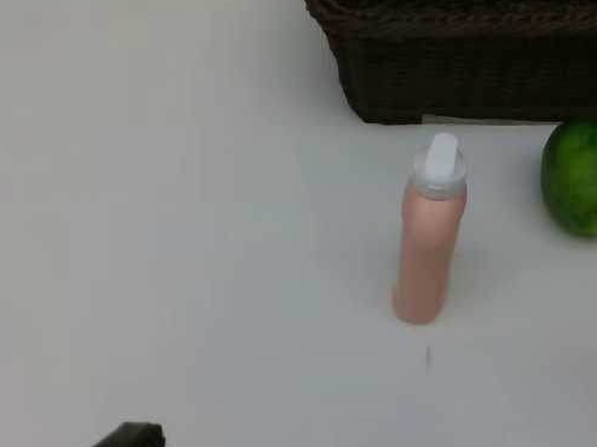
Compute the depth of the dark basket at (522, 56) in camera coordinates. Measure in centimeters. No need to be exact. Approximately 48 centimeters.
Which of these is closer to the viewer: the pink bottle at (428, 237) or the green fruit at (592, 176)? The nearer one is the pink bottle.
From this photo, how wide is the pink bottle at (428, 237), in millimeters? I'd estimate 29 millimeters.
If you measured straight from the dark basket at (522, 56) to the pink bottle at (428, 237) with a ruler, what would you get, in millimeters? approx 180 millimeters
